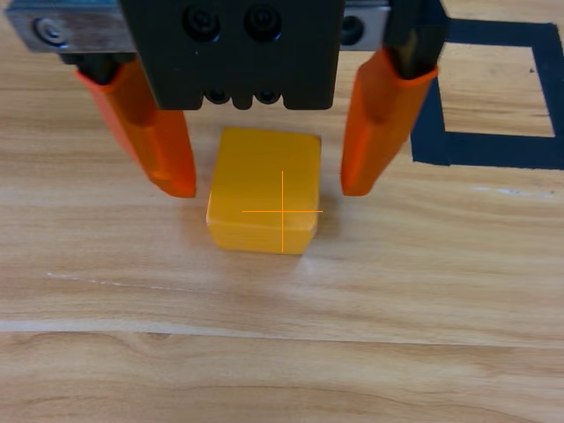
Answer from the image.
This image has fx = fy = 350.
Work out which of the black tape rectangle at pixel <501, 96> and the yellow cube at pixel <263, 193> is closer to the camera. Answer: It's the yellow cube.
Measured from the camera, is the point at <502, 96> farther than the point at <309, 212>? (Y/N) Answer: Y
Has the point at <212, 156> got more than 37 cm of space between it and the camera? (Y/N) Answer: N
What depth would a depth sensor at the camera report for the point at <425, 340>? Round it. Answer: Approximately 15 cm.
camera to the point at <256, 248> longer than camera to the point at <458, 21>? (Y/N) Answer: N
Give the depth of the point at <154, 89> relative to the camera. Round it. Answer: About 8 cm from the camera.
